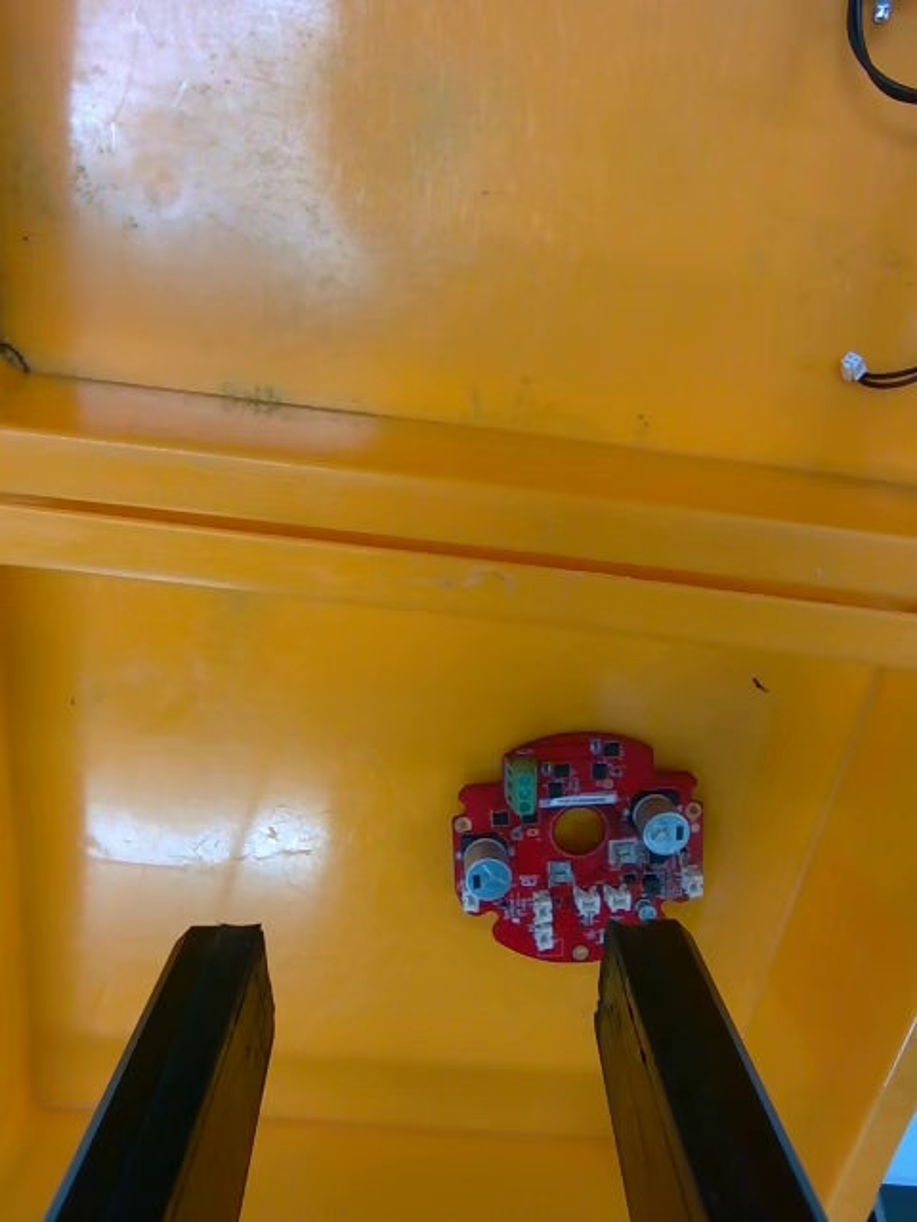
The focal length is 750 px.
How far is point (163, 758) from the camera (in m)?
0.267
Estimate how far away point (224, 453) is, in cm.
17.1
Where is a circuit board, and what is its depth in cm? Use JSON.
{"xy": [562, 842], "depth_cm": 28.0}
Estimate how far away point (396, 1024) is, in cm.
31.4
